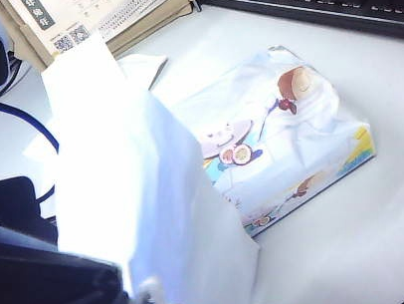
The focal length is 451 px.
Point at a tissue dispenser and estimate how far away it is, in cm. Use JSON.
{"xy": [281, 134], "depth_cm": 26.9}
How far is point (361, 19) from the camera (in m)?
0.361
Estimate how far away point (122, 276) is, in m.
0.132
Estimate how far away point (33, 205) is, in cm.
19.8
